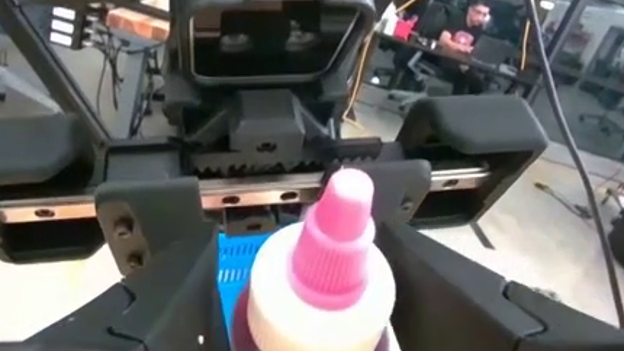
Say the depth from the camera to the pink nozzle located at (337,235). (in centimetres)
7.5 cm
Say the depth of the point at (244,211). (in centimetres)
16.3 cm
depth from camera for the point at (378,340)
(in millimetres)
89 mm
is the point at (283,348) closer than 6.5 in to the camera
yes
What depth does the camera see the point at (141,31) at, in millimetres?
1364 mm
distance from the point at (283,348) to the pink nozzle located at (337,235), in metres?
0.024 m
